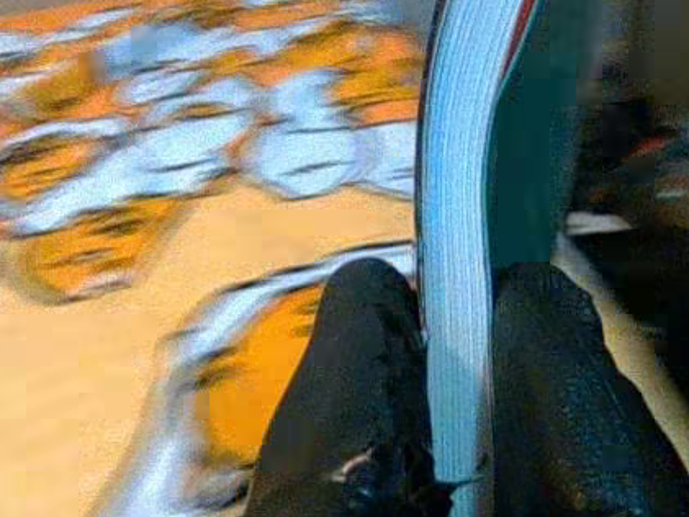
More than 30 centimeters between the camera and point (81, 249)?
yes

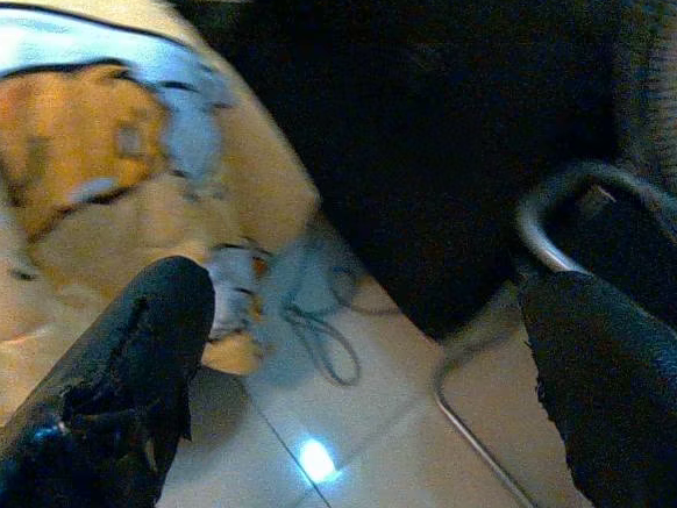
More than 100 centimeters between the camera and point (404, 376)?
no

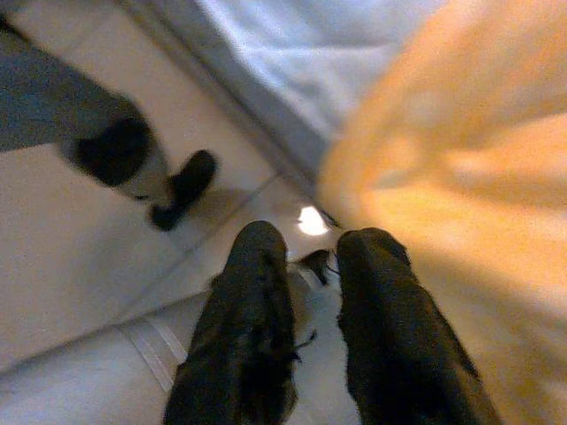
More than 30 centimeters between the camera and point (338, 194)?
no

